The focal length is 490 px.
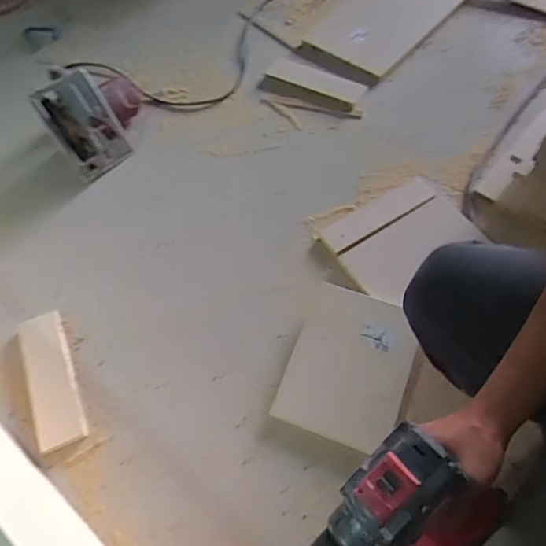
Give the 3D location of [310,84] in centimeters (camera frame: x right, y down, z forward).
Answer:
(9.4, -47.3, 122.1)

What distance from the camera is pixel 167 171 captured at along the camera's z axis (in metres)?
1.151

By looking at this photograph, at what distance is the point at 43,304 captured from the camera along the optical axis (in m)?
0.957

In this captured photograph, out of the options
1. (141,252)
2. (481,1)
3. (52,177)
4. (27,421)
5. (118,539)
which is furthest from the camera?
(481,1)

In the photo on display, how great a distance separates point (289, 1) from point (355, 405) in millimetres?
1138

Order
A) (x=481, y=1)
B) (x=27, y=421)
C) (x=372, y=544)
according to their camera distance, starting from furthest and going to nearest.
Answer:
(x=481, y=1) → (x=27, y=421) → (x=372, y=544)

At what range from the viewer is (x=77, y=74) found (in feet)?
3.622

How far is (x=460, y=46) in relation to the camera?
121.0 cm

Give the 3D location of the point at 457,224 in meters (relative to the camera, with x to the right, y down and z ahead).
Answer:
(0.370, -0.097, 0.975)

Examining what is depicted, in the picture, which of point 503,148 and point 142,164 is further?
point 142,164

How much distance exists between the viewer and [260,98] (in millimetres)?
1207

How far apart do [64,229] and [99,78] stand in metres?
0.370

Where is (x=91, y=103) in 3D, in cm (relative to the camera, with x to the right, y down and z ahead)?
(-41.2, -38.5, 110.5)

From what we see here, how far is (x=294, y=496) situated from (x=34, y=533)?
0.394 m

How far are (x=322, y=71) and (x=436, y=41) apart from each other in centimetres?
28.9

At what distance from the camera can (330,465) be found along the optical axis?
75.9cm

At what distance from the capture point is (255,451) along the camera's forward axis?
0.777 m

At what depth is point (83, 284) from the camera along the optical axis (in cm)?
99.7

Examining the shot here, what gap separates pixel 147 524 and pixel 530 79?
120.1cm

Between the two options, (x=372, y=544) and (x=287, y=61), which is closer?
(x=372, y=544)

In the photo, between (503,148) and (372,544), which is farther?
(503,148)

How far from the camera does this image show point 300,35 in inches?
51.19

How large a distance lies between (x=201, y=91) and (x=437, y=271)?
0.875 metres
